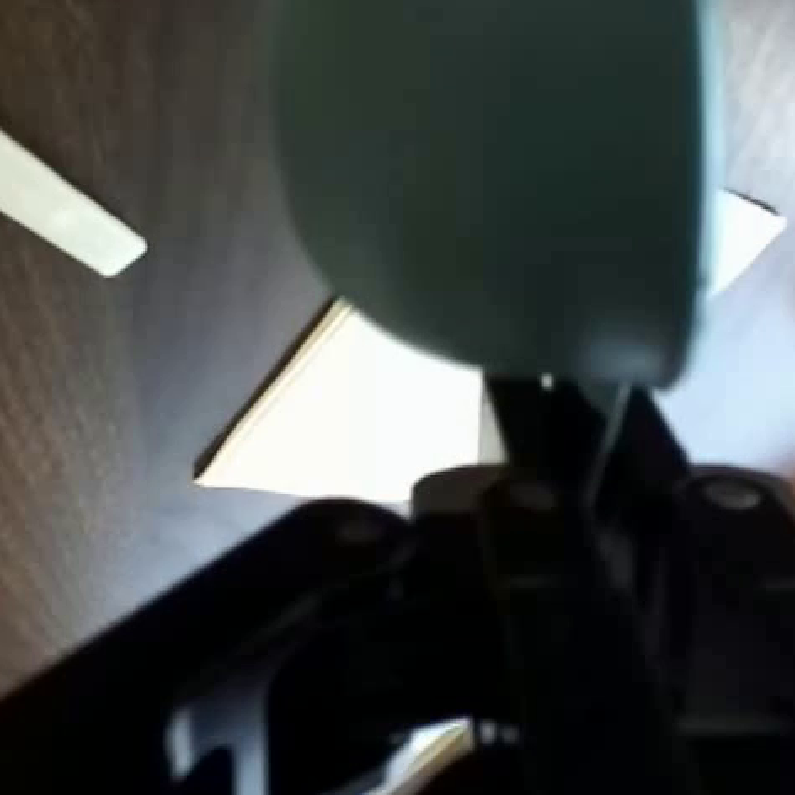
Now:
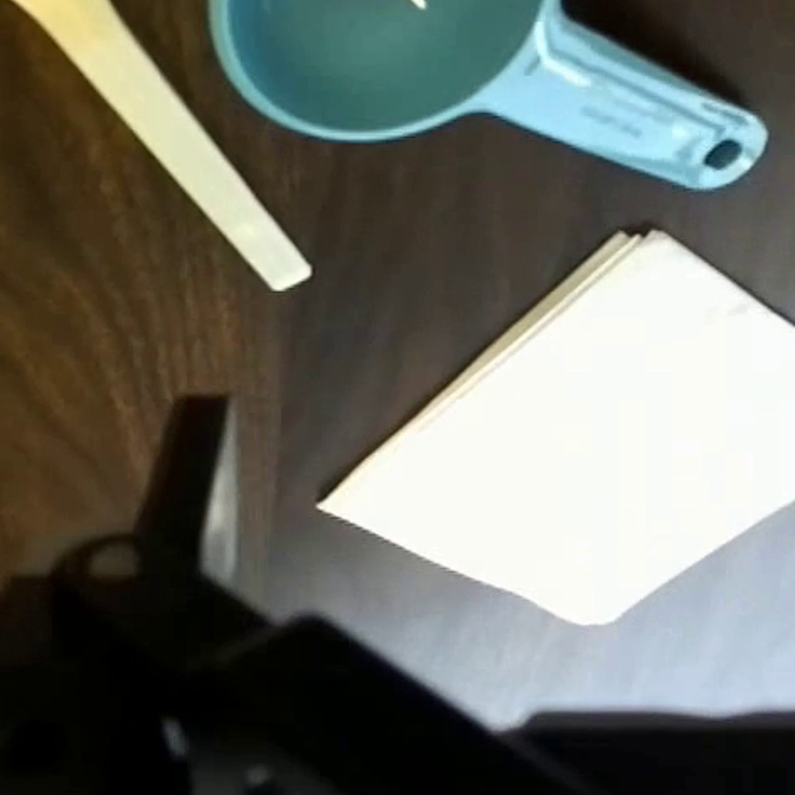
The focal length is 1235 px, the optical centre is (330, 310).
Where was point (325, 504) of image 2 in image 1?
[204, 478]
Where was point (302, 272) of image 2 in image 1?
[135, 247]
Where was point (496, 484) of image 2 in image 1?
[382, 405]
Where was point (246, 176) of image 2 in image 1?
[46, 156]
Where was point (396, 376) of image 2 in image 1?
[260, 328]
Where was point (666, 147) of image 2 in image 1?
hidden
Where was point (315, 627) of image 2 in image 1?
on the gripper
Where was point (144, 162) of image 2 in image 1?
out of view
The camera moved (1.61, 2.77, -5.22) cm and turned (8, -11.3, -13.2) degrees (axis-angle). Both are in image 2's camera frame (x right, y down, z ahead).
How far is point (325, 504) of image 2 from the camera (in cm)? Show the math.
Match in image 1: (204, 478)
Lens distortion: small
Corrected for the turn = (204, 478) rotated by (-8, 11.3, 13.2) degrees = (390, 650)
Disparity in y = 650 - 504 = 146 px
Pixels from centre = 650 - 310 = 340 px
Depth = (focal length * move down - pixels from centre * move ahead) / disparity = (1235 * 2.77 - 340 * (-5.22)) / 146 = (3420.95 - (-1774.8)) / 146 = 5195.75 / 146 = 35.6 cm
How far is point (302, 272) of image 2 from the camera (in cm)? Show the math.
Match in image 1: (135, 247)
Lens distortion: small
Corrected for the turn = (135, 247) rotated by (-8, 11.3, 13.2) degrees = (378, 404)
Disparity in y = 404 - 272 = 132 px
Pixels from centre = 404 - 310 = 94 px
Depth = (focal length * move down - pixels from centre * move ahead) / disparity = (1235 * 2.77 - 94 * (-5.22)) / 132 = (3420.95 - (-490.68)) / 132 = 3911.63 / 132 = 29.6 cm
